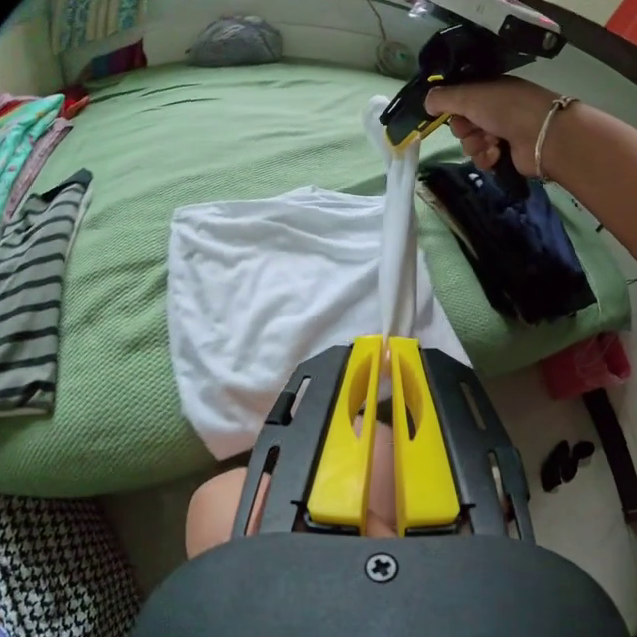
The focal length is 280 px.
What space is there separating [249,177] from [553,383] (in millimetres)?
1396

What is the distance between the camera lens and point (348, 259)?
1.528 feet

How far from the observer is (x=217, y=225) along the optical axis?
1.503ft

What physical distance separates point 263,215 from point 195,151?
0.320 m

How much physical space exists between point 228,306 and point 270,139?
49.4 cm

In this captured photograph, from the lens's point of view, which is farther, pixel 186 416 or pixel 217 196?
pixel 217 196

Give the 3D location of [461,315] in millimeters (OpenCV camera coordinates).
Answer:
(244, -10, 440)

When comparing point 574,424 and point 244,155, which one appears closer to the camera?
point 244,155

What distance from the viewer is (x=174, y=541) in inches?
24.66

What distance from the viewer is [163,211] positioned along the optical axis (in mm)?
472

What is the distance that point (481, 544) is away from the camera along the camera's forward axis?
0.125ft

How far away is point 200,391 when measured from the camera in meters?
0.350

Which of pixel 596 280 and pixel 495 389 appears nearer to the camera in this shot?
pixel 596 280

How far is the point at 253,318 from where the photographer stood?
15.59 inches

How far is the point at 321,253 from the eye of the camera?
1.529ft

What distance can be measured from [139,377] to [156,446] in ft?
0.307

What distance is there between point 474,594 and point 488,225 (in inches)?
21.36

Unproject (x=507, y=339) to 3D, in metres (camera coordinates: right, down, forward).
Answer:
(0.355, 0.033, 0.448)

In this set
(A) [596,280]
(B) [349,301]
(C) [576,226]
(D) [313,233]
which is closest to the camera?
(B) [349,301]

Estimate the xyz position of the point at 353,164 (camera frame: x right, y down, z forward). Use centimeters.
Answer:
(6.8, -37.3, 62.9)

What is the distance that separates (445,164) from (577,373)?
40.43 inches

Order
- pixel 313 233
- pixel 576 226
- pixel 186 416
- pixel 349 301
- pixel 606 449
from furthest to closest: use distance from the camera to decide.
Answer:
pixel 606 449 > pixel 576 226 > pixel 313 233 > pixel 349 301 > pixel 186 416

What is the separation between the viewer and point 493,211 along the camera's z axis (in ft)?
1.390
